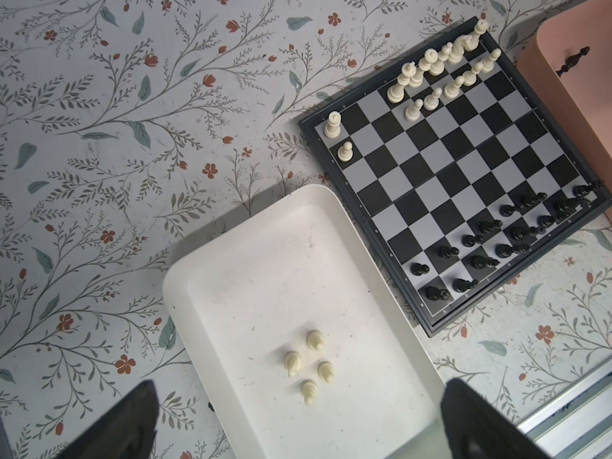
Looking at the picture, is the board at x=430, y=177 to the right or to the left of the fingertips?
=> Right.
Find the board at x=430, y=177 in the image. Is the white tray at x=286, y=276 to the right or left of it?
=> Left.
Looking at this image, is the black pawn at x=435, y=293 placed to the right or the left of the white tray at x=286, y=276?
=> Right.
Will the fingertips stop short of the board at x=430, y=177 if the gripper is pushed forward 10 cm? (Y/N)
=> Y.
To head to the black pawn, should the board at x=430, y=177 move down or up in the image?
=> Down.
